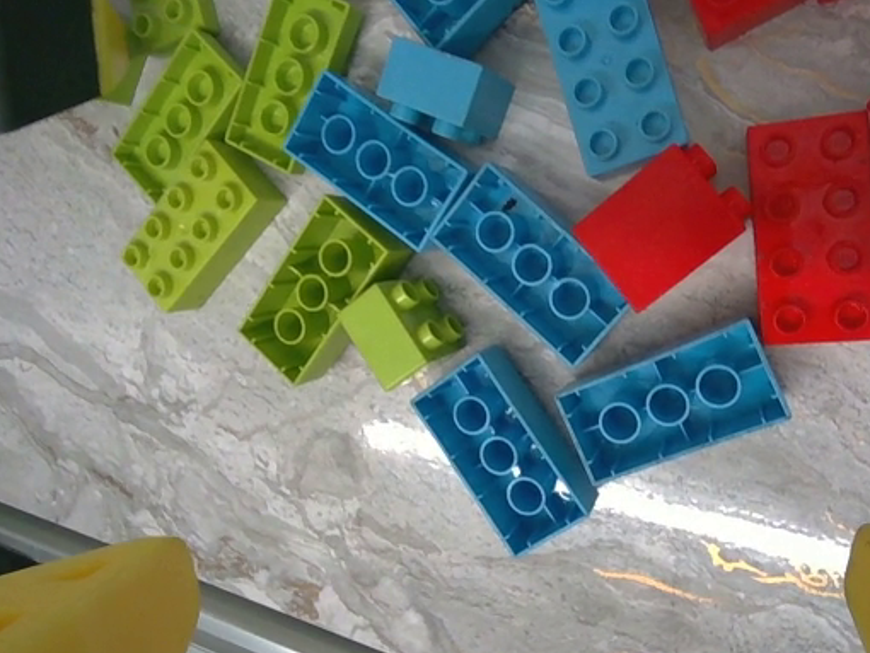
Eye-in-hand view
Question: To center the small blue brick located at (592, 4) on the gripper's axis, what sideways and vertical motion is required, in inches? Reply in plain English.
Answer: The gripper should go 1in to the right and 3in up.

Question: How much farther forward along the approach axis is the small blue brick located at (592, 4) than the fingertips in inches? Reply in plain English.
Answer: Approx. 6in.

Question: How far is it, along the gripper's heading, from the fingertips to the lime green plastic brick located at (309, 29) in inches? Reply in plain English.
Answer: Around 8in forward.

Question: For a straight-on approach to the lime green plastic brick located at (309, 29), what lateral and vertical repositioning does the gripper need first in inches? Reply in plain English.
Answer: It needs 3in to the left and 2in up.

